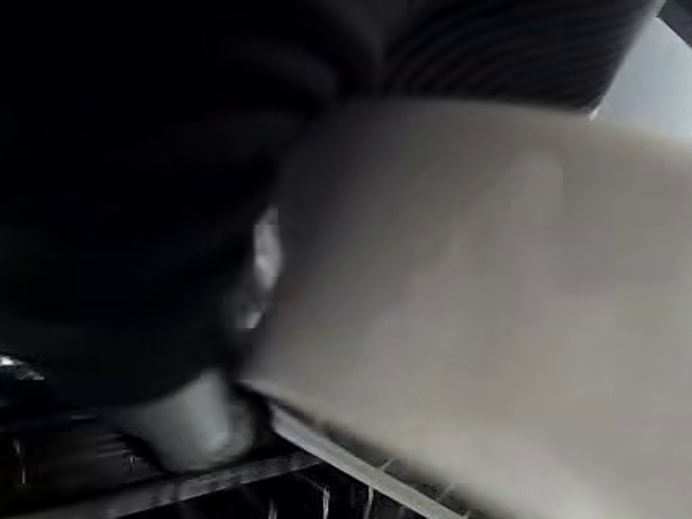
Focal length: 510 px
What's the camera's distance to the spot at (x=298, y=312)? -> ~7.0cm.
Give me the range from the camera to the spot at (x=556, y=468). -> ~5.8cm.
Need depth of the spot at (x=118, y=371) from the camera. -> ~6.7cm.
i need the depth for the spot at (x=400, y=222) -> ~6.6cm.
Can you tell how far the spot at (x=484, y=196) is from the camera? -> ~6.3cm.
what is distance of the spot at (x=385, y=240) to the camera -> ~6.6cm.
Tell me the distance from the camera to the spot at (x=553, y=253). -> ~6.0cm.
